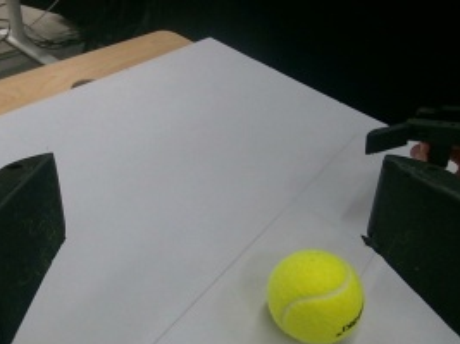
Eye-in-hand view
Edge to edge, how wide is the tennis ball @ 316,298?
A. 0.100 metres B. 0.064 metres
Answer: B.
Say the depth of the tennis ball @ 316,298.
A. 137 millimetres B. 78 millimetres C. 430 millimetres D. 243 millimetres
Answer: D.
